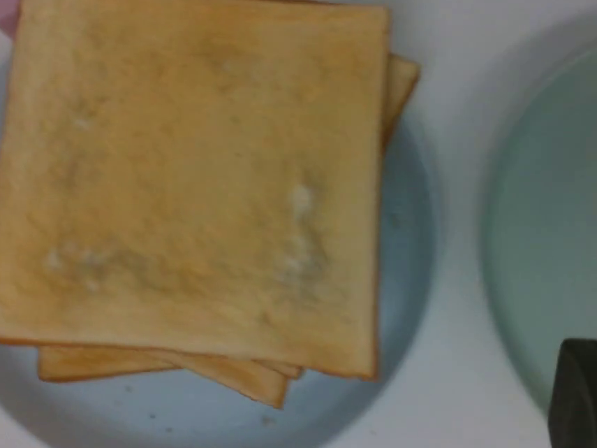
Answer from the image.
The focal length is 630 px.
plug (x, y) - Not in this picture.
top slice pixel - 183,179
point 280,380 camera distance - 220 millimetres.
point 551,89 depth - 265 millimetres.
